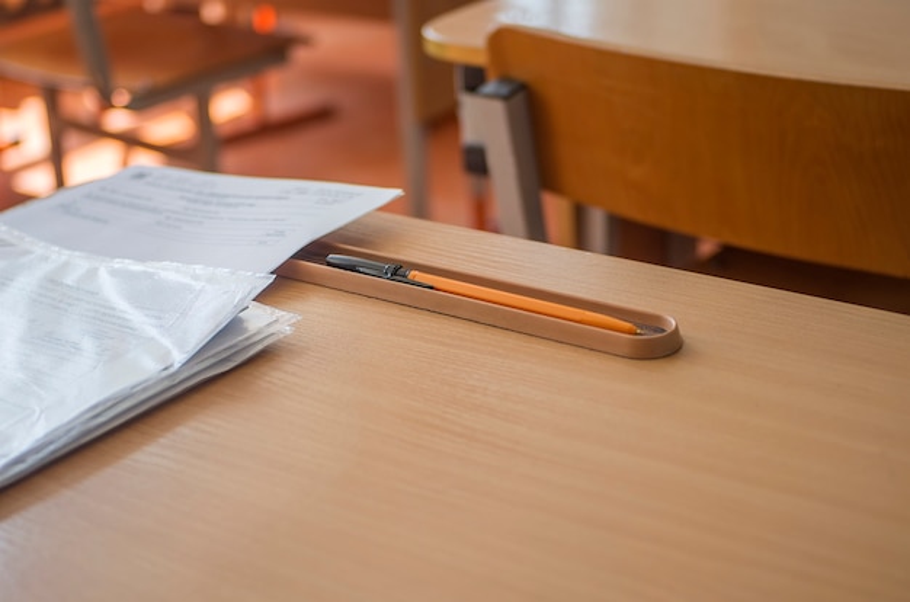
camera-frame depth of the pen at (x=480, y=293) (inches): 31.6
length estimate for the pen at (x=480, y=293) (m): 0.143
